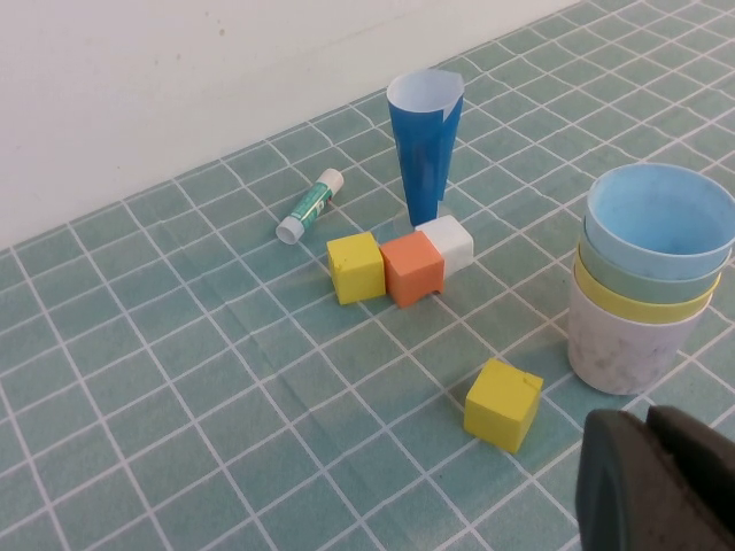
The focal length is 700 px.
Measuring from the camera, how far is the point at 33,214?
57.6 cm

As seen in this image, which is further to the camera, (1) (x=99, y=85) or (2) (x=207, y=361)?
(1) (x=99, y=85)

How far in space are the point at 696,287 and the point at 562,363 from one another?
12.5cm

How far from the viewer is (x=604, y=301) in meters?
0.38

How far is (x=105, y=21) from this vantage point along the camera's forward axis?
1.722 ft

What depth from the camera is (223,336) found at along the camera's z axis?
0.50m

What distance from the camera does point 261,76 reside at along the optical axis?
0.63m

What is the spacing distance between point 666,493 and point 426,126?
0.42m

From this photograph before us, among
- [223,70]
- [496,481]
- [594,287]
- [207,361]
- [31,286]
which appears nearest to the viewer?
[594,287]

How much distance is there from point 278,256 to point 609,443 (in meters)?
0.47

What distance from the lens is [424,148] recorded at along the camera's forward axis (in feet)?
1.64

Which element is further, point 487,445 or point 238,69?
point 238,69

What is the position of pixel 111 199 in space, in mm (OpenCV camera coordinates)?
(-222, -72, 609)

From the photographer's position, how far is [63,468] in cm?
43.2

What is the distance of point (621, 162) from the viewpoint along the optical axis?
2.014 ft

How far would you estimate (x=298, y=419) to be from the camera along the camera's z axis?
1.461 feet

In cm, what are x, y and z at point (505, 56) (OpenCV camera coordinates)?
(14.8, -24.3, 75.6)

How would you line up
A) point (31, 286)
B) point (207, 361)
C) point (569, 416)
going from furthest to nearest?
point (31, 286)
point (207, 361)
point (569, 416)

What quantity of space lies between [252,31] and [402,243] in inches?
9.68

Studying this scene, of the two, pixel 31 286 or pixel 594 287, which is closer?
pixel 594 287

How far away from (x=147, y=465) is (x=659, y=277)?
0.31 metres

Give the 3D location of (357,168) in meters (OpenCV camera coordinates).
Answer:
(-0.010, -0.103, 0.628)

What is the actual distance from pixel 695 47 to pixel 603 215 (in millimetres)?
468
